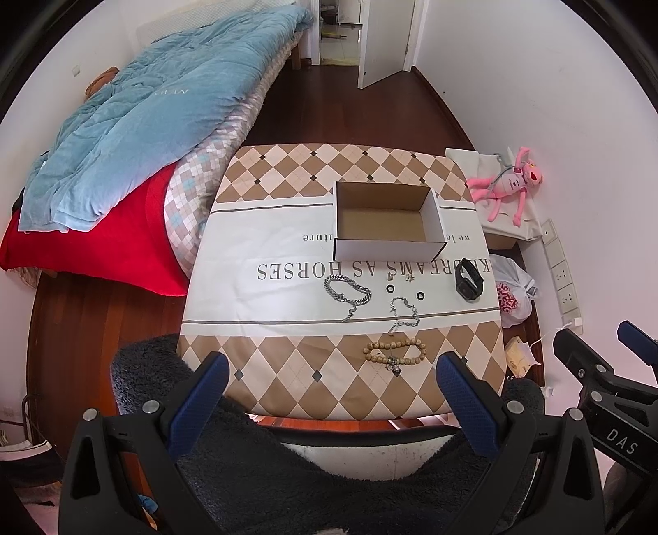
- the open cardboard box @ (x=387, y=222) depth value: 18.1 inches
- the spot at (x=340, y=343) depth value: 14.8 inches
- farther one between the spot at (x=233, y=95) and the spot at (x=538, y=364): The spot at (x=538, y=364)
